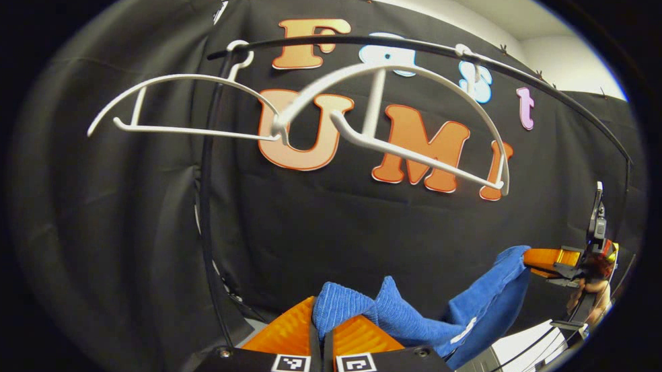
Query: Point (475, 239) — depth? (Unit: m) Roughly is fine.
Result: The depth is 0.78 m.
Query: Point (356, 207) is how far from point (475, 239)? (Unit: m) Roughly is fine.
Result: It's about 0.58 m.
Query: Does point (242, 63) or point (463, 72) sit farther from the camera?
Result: Point (463, 72) is further.
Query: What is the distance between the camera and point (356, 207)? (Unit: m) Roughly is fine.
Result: About 0.76 m from the camera.
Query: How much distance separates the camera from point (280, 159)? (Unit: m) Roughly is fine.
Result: Maybe 0.71 m.
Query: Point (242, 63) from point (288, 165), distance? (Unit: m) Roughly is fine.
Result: Close to 0.46 m.
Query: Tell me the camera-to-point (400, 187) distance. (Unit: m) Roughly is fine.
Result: It's 0.73 m away.
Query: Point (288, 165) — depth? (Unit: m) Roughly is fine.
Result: 0.71 m, roughly.
